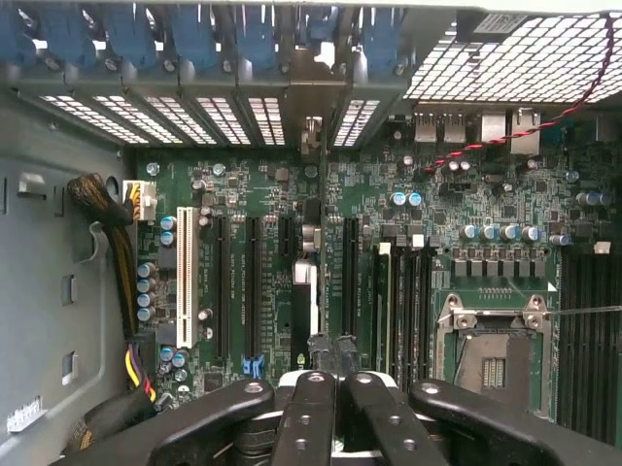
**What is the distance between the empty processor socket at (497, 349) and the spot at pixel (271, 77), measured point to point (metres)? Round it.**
0.22

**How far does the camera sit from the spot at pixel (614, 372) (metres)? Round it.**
0.25

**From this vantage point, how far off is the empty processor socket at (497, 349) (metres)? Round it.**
0.25

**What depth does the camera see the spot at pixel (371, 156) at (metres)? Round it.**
0.25

